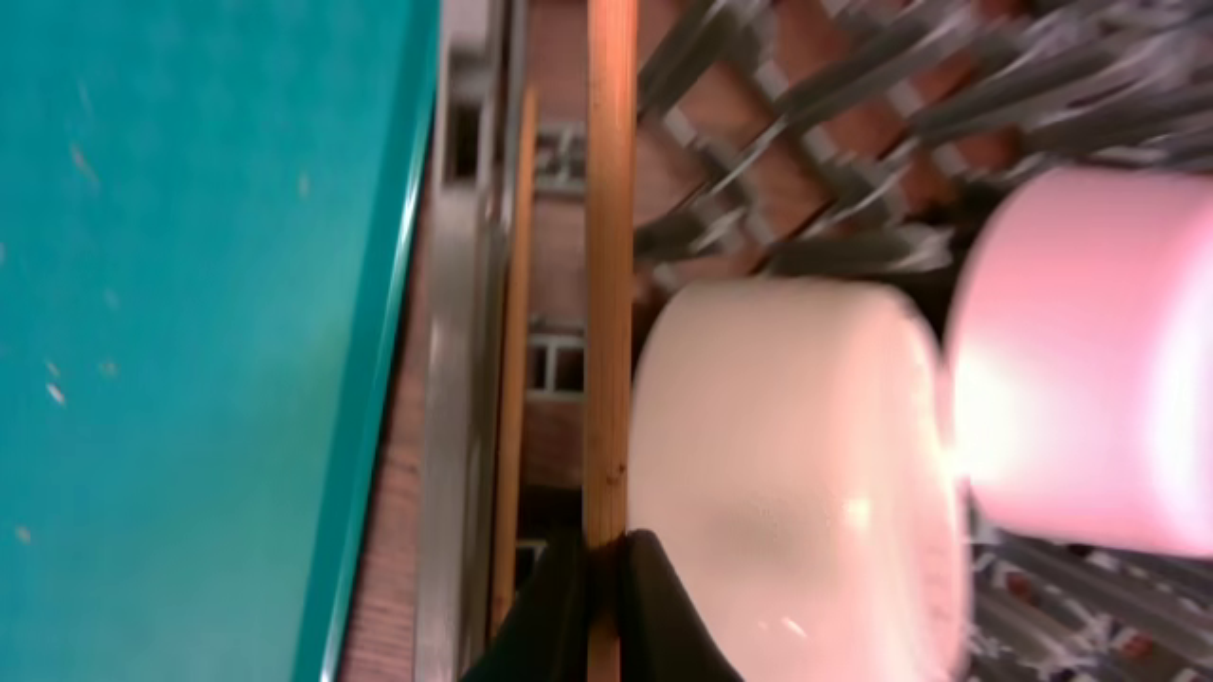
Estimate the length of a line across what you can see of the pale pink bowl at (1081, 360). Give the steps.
Real span ≈ 10.3 cm
Edge pixels: (1076, 169), (1076, 542)
Apparent span = 542 - 169 = 373 px
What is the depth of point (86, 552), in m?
0.20
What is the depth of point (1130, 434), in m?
0.14
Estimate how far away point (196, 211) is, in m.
0.20
